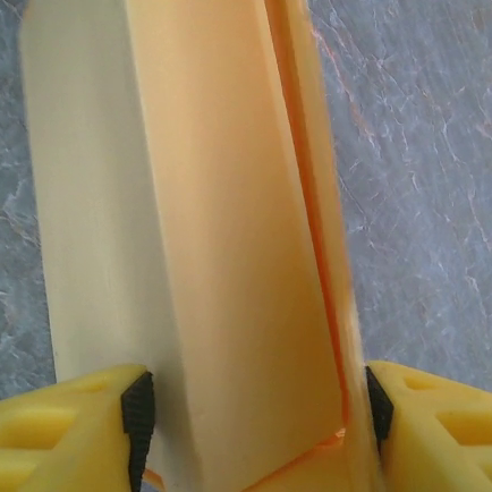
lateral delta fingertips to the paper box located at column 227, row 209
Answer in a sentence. It comes to 0.6 cm left.
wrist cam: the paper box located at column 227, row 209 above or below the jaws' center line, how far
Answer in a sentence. You need 3.6 cm up.
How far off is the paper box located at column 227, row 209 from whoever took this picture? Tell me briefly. Maybe 8.6 cm.
